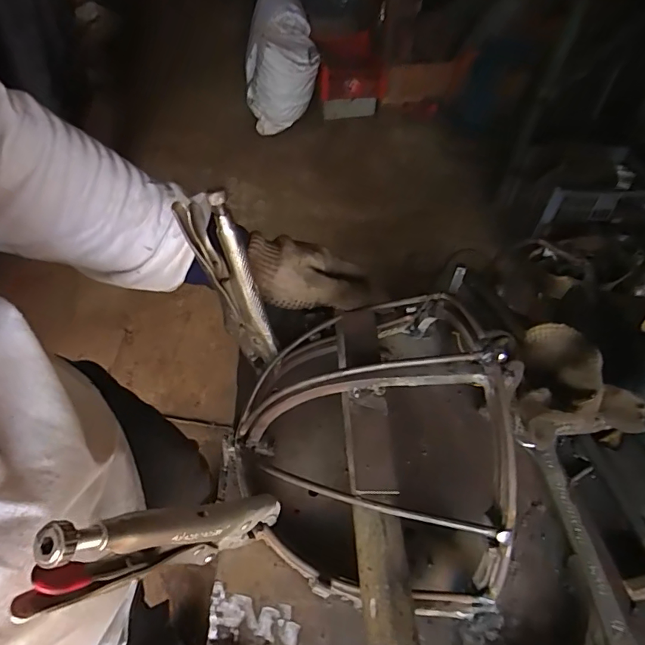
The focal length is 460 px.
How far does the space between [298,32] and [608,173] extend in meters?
1.375

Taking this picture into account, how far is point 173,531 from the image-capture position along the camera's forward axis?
22.7 centimetres

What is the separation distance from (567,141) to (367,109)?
0.833 metres

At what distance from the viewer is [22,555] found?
0.198 metres

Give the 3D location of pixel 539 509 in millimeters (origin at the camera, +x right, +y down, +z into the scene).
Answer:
(175, 151, 370)

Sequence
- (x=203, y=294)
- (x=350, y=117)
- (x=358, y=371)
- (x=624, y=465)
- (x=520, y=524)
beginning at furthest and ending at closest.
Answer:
(x=350, y=117) > (x=203, y=294) > (x=624, y=465) > (x=520, y=524) > (x=358, y=371)

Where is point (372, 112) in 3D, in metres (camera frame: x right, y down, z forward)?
(0.224, -0.945, 2.066)

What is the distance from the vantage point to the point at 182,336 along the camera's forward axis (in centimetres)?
152.8

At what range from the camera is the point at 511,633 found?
311 millimetres

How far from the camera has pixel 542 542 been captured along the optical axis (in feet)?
1.170

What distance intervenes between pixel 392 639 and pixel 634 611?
18.6 cm

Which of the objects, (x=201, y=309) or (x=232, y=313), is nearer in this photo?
(x=232, y=313)

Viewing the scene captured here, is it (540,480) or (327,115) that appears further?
(327,115)

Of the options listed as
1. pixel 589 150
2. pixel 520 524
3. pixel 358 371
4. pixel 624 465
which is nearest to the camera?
pixel 358 371

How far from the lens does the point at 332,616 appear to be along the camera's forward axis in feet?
1.026

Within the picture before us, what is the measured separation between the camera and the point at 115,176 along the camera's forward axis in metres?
0.335

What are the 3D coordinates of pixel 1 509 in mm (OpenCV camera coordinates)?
(-140, 81, 200)

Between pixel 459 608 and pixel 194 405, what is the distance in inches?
42.17

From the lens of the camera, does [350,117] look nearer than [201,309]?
No

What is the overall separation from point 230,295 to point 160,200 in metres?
0.093

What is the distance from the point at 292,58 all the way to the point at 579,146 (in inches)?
46.86

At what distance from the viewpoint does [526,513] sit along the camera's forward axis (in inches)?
14.50

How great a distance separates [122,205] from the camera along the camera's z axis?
13.32 inches
